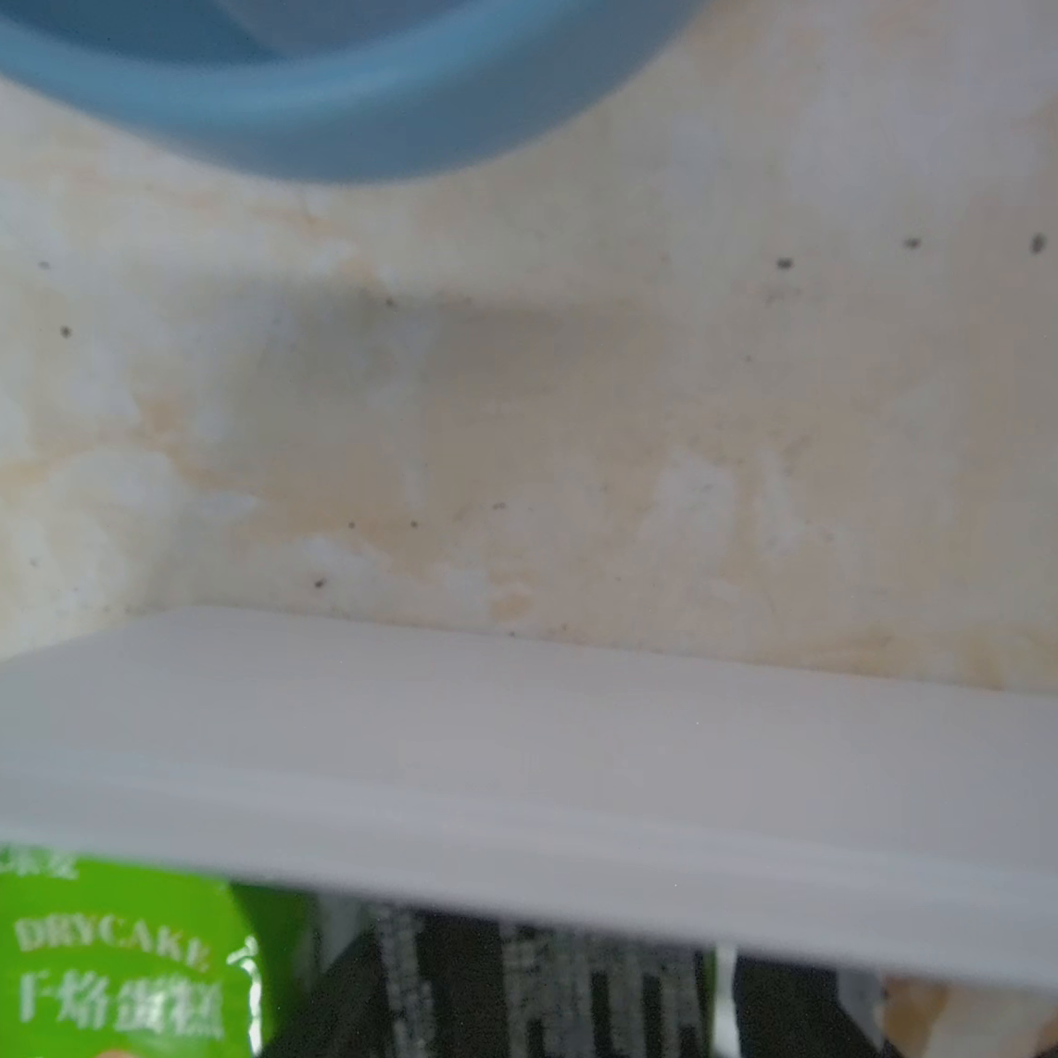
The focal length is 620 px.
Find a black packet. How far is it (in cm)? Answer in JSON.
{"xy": [500, 1034], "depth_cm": 7.8}
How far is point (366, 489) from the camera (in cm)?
10.2
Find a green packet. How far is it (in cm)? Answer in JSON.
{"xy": [135, 973], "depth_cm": 8.2}
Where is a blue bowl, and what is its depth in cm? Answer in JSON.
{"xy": [389, 88], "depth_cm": 5.1}
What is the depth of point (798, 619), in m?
0.097
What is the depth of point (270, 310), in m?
0.098
